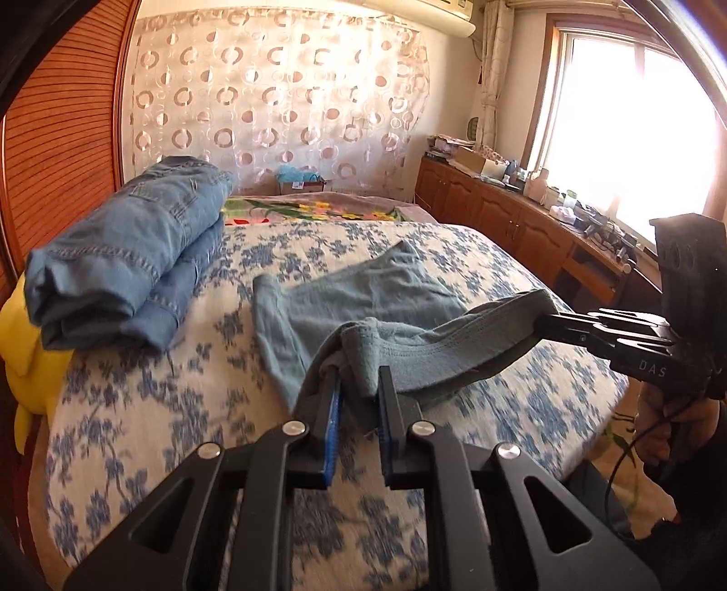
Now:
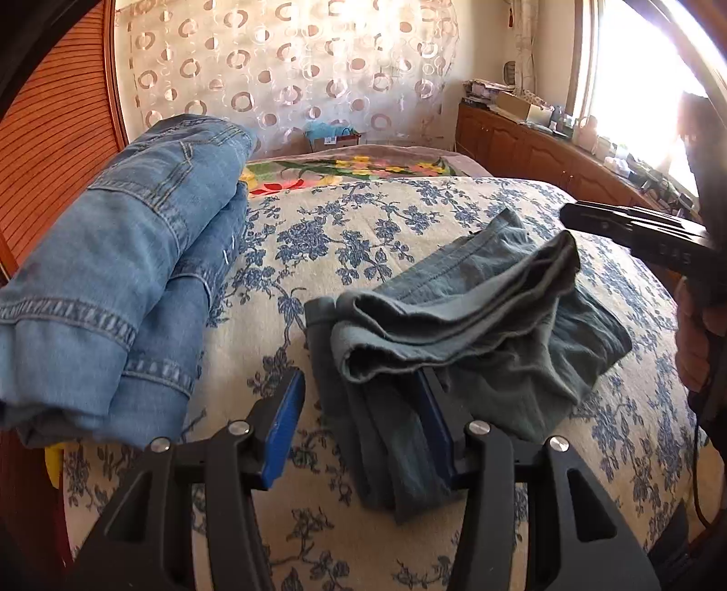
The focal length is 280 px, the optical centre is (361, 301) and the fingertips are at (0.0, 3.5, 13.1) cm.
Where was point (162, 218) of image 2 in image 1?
[179, 223]
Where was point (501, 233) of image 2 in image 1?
[392, 256]
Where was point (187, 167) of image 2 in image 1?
[194, 196]
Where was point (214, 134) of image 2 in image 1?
[210, 177]
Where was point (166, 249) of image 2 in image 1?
[179, 241]
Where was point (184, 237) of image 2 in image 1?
[189, 237]
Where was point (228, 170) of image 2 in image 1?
[216, 201]
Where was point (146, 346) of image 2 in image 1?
[160, 290]
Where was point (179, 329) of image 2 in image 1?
[180, 286]
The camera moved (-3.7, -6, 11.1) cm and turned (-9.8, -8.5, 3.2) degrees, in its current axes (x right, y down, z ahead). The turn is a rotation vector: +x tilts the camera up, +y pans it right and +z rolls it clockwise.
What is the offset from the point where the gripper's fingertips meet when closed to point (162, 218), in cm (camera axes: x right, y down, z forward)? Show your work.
In image 1: (179, 223)
Lens distortion: too large to triangulate
Estimated depth ≈ 12.3 cm
Right of the camera ≈ -11.2 cm
Down from the camera ≈ -4.7 cm
From the fingertips = (right, down, depth) - fingertips = (-11.2, -4.7, 12.3) - (0.0, 3.5, 13.1) = (-11.2, -8.2, -0.8) cm
Between the fingers? no
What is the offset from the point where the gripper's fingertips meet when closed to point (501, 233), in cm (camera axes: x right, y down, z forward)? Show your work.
In image 1: (392, 256)
Lens distortion: too large to triangulate
Estimated depth ≈ 21.6 cm
Right of the camera ≈ 12.2 cm
Down from the camera ≈ -5.9 cm
From the fingertips = (right, down, depth) - fingertips = (12.2, -5.9, 21.6) - (0.0, 3.5, 13.1) = (12.2, -9.4, 8.5) cm
Between the fingers? no
